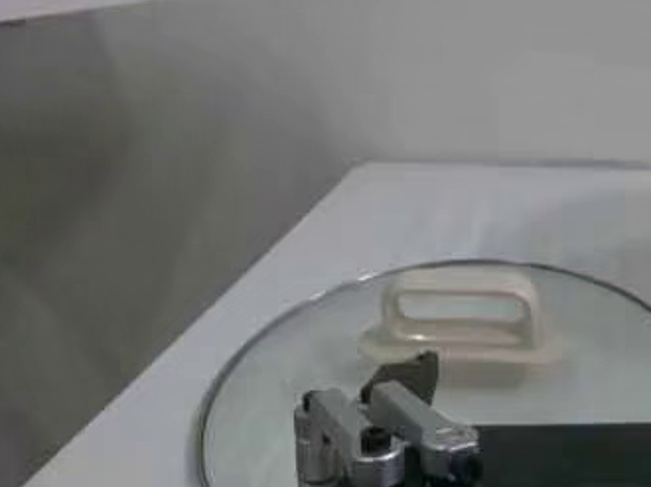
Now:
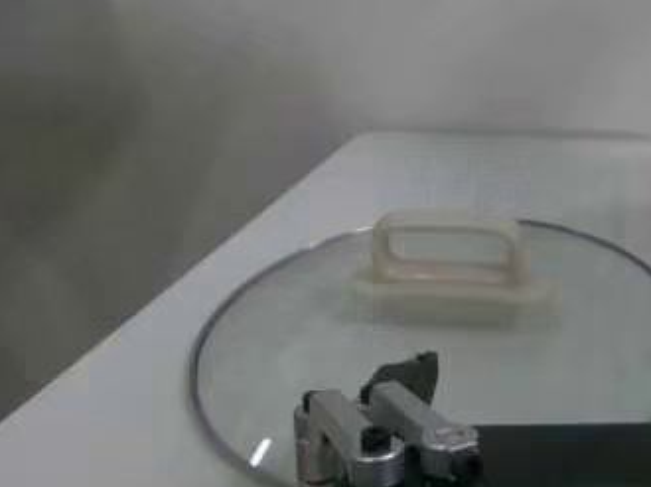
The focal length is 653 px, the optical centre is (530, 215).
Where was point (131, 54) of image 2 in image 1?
[125, 88]
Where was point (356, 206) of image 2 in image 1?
[358, 248]
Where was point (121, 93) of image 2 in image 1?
[115, 127]
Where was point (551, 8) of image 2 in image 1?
[552, 39]
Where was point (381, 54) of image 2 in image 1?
[380, 86]
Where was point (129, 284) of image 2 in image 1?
[125, 318]
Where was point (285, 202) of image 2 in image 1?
[285, 245]
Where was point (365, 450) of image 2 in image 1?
on the gripper
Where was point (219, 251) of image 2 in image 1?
[221, 303]
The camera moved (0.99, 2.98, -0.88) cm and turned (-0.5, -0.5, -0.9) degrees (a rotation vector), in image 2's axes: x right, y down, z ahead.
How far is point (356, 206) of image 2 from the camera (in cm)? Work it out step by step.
Match in image 1: (358, 248)
Lens distortion: small
With the camera's turn undone = (358, 248) rotated by (0.5, 0.5, 0.9) degrees = (364, 240)
Parallax in y = 240 - 206 = 34 px
Pixels from centre = 240 - 215 = 25 px
Depth = (focal length * move down - pixels from centre * move ahead) / parallax = (653 * 2.98 - 25 * (-0.88)) / 34 = (1945.94 - (-22)) / 34 = 1967.94 / 34 = 57.9 cm
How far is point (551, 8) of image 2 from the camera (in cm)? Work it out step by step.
Match in image 1: (552, 39)
Lens distortion: small
With the camera's turn undone = (552, 39) rotated by (0.5, 0.5, 0.9) degrees = (561, 33)
Parallax in y = 33 - 8 = 25 px
Pixels from centre = 33 - 215 = -182 px
Depth = (focal length * move down - pixels from centre * move ahead) / parallax = (653 * 2.98 - (-182) * (-0.88)) / 25 = (1945.94 - 160.16) / 25 = 1785.78 / 25 = 71.4 cm
